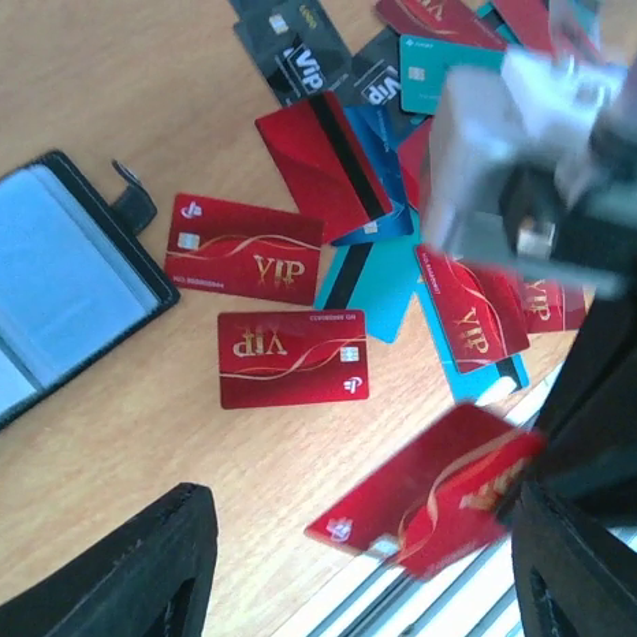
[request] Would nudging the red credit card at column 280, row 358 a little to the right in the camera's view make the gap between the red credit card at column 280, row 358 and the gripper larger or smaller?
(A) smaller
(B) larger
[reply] (A) smaller
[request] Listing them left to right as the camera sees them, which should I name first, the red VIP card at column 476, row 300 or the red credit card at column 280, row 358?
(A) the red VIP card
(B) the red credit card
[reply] (B) the red credit card
